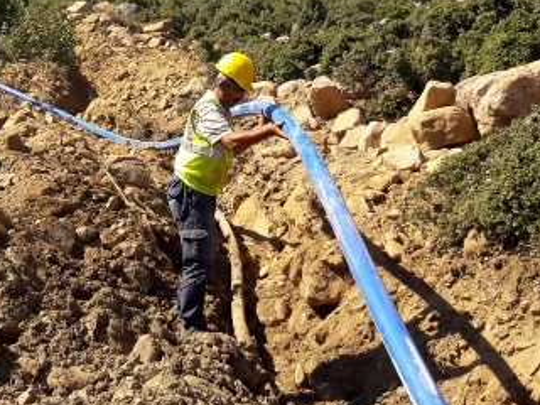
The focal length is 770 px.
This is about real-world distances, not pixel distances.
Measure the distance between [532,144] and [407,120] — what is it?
148 cm

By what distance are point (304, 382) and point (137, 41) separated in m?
9.51

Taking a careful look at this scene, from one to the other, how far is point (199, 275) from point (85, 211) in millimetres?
1179

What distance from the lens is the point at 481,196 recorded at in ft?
15.7

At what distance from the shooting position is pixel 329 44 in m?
9.49

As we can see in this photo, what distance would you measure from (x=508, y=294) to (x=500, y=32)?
14.9 feet

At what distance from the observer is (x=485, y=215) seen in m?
4.68

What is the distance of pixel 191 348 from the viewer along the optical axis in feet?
14.1

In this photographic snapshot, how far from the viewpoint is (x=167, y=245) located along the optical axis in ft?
18.3

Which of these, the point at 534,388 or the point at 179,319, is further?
the point at 179,319

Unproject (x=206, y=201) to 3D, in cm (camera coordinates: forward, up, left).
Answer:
(461, 1, 38)

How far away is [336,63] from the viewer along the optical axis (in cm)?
913

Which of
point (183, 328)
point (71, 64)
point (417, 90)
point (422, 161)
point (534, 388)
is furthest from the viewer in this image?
point (71, 64)

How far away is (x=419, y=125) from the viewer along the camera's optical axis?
6.10 metres

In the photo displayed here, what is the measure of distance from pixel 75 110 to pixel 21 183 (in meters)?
5.26

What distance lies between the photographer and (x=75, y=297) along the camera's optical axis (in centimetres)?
454

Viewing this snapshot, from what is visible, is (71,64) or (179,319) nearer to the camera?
(179,319)

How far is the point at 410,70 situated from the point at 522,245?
151 inches

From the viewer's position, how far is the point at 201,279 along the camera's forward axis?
4607 mm

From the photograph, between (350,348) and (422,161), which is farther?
(422,161)

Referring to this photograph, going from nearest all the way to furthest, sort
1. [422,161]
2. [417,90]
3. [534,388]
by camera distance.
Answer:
[534,388], [422,161], [417,90]

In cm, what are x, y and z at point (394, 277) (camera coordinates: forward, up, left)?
(494, -46, -76)

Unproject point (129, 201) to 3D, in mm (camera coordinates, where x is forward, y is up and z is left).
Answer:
(5680, 6, 1049)
